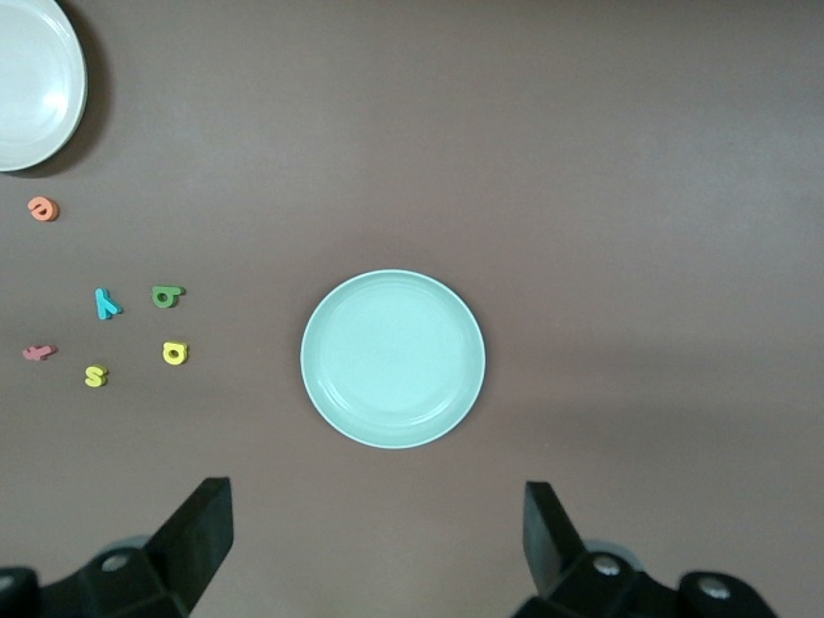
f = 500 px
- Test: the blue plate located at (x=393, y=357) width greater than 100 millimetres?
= Yes.
